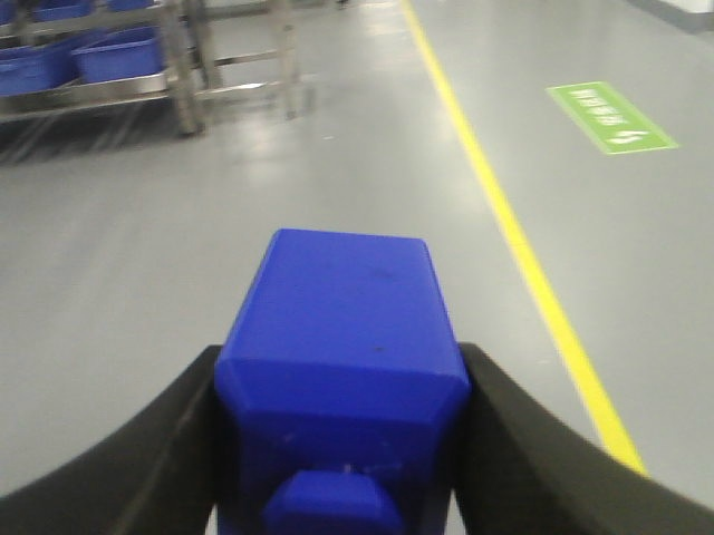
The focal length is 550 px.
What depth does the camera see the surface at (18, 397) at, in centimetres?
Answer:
150.1 centimetres.
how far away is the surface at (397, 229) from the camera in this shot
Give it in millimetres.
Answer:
1884 millimetres.
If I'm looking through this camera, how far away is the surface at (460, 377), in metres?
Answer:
0.097 metres.
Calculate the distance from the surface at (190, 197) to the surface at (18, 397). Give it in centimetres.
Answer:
102.3 centimetres.
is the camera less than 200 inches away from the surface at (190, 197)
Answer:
Yes.
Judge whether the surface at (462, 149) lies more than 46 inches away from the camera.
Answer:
Yes.
